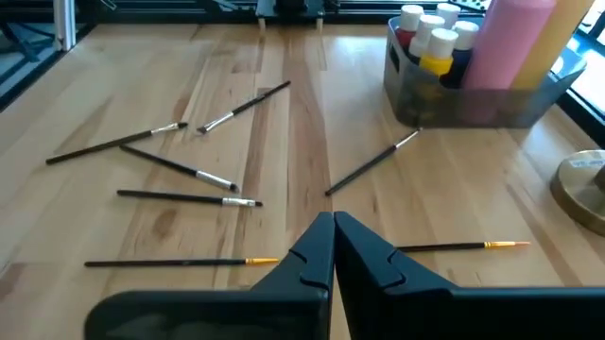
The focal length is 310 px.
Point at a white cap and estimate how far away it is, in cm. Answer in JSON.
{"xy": [465, 27], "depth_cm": 32.6}
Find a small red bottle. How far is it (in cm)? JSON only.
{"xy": [414, 14], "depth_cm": 35.5}
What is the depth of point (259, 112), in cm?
38.7
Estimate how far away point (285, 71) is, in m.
0.457
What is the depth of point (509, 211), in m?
0.291
